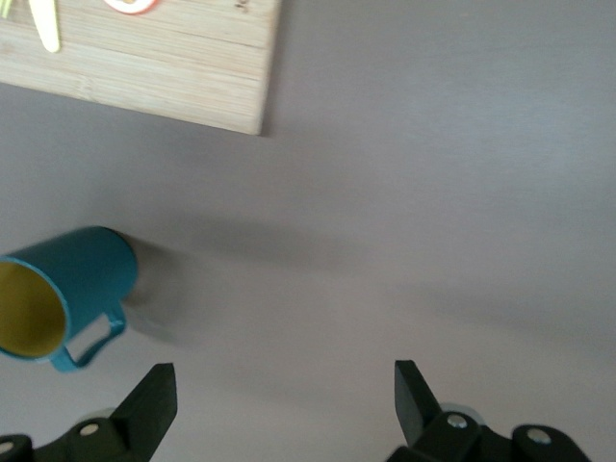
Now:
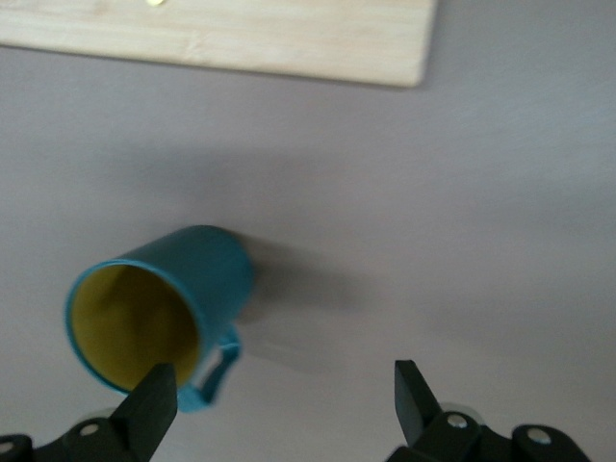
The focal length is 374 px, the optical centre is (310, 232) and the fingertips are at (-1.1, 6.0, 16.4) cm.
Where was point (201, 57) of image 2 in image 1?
[90, 97]
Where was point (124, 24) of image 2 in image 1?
[27, 64]
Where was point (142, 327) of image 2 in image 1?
[34, 308]
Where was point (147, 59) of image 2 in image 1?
[46, 93]
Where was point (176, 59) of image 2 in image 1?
[70, 96]
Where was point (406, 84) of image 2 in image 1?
[246, 133]
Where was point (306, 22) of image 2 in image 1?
[170, 80]
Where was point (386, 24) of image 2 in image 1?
[230, 88]
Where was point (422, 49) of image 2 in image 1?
[256, 109]
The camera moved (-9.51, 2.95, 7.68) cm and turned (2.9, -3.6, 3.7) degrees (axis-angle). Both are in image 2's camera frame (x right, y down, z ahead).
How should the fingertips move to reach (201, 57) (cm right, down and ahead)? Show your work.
Match in image 1: (90, 97)
Lens distortion: small
Corrected for the turn = (90, 97) rotated by (-2.9, 3.6, -3.7) degrees = (116, 135)
Parallax in x = 116 - 201 = -85 px
Pixels from centre = 116 - 310 = -194 px
Depth = (focal length * move right - pixels from centre * move ahead) / parallax = (374 * (-9.51) - (-194) * 7.68) / (-85) = (-3556.74 - (-1489.92)) / (-85) = -2066.82 / (-85) = 24.3 cm
Right of the camera ~ -7.2 cm
Down from the camera ~ -11.6 cm
From the fingertips = (right, down, depth) - fingertips = (-7.2, -11.6, 24.3) - (-1.1, 6.0, 16.4) = (-6.1, -17.6, 7.9) cm
Between the fingers? no
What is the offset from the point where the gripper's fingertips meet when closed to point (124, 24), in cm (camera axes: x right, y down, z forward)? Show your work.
Match in image 1: (27, 64)
Lens distortion: small
Corrected for the turn = (27, 64) rotated by (-2.9, 3.6, -3.7) degrees = (58, 110)
Parallax in y = 110 - 24 = 86 px
Pixels from centre = 110 - 232 = -122 px
Depth = (focal length * move down - pixels from centre * move ahead) / parallax = (374 * 2.95 - (-122) * 7.68) / 86 = (1103.3 - (-936.96)) / 86 = 2040.26 / 86 = 23.7 cm
Right of the camera ~ -11.9 cm
Down from the camera ~ -13.4 cm
From the fingertips = (right, down, depth) - fingertips = (-11.9, -13.4, 23.7) - (-1.1, 6.0, 16.4) = (-10.8, -19.4, 7.3) cm
Between the fingers? no
